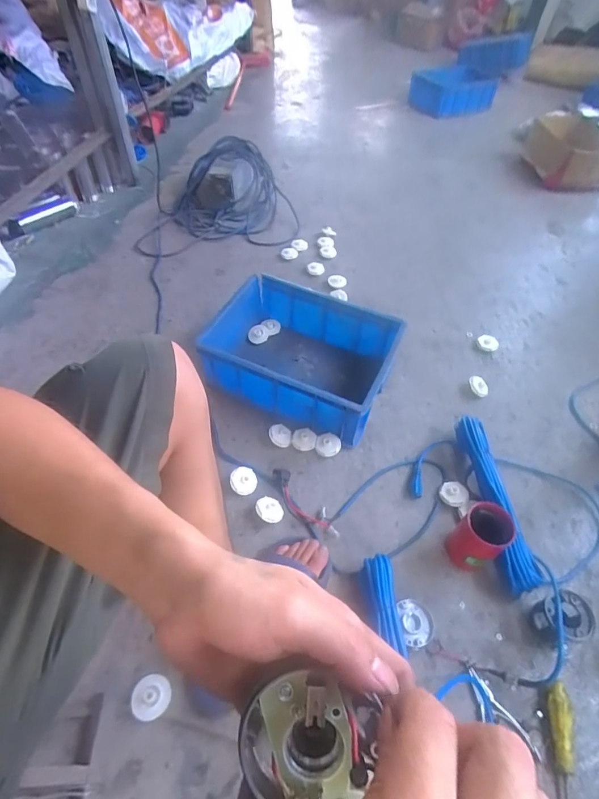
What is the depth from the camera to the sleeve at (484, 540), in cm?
74.4
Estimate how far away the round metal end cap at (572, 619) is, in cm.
69.4
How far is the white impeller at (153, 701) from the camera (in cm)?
62.4
